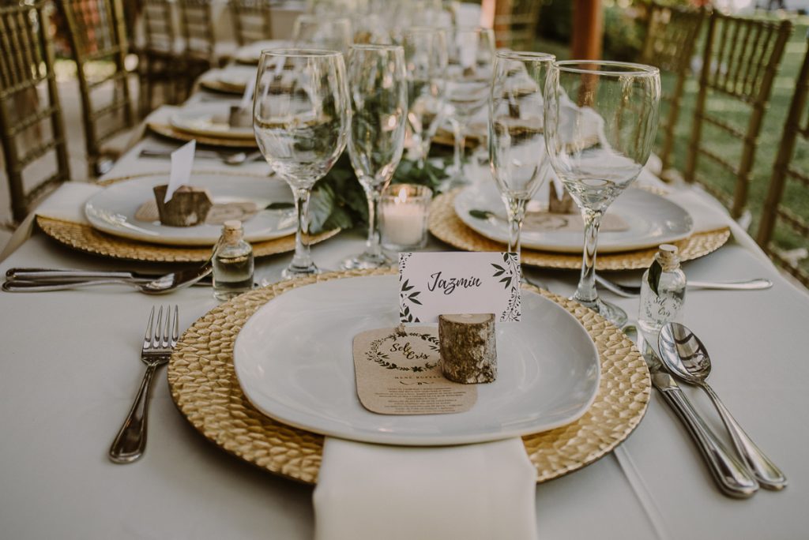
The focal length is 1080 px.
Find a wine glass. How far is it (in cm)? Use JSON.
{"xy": [600, 144], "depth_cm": 83.4}
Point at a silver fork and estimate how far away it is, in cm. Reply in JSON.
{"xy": [140, 407], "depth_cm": 73.9}
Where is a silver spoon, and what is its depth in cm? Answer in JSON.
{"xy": [691, 285], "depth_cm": 96.5}
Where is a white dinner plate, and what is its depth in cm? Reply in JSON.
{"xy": [327, 389], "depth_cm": 74.1}
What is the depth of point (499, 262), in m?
0.789
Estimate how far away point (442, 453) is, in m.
0.665
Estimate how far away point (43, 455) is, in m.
0.700
